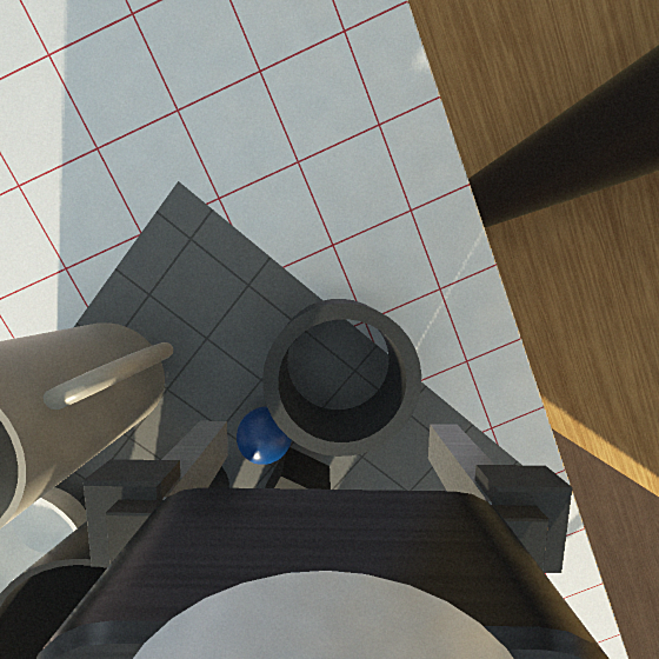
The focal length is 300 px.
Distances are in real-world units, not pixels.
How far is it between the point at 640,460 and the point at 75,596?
0.791 metres

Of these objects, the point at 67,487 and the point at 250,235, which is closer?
the point at 250,235

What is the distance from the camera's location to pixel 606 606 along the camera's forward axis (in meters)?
0.268

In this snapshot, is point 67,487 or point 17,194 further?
point 67,487

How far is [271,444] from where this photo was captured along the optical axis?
0.643ft

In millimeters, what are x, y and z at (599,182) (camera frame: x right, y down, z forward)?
(258, -140, 289)

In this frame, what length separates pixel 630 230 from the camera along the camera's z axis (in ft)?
1.289

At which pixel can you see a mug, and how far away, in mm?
[79,425], 146 mm

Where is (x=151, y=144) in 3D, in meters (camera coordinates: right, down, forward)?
(-0.118, -0.123, 0.200)

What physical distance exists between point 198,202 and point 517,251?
637 mm

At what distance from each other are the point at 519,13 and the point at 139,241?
0.577 m

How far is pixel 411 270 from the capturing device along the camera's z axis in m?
0.217

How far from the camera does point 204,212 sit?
8.17 inches

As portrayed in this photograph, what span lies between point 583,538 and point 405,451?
6.89 inches

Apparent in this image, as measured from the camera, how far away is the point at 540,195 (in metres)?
0.350

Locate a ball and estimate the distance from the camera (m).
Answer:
(261, 438), 0.195 m

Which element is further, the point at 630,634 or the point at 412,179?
the point at 630,634

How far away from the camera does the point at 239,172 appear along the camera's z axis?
0.204 meters

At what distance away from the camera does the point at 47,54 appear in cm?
19.1
